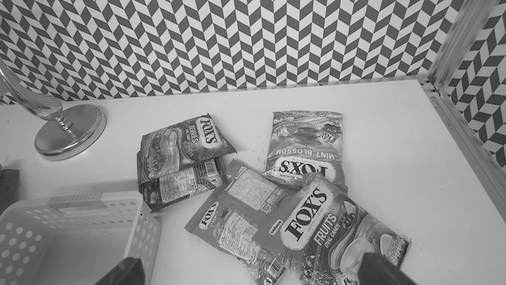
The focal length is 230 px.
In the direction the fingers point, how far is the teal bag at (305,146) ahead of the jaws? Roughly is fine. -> 285 mm
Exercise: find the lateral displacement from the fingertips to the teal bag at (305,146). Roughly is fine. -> Right 120 mm
